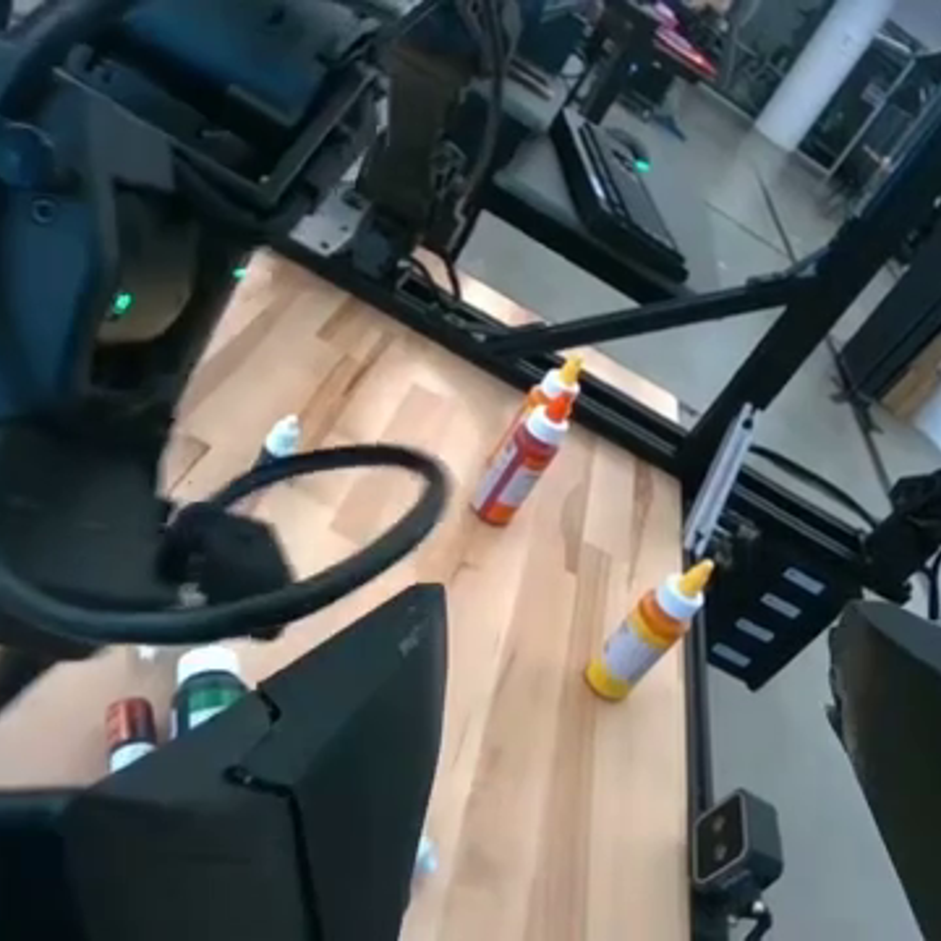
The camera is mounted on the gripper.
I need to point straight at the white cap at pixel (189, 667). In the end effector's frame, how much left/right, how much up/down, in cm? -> It's 18 centimeters to the left and 15 centimeters down in the gripper's frame.
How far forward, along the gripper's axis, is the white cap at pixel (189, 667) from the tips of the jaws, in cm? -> Estimated 23 centimeters.
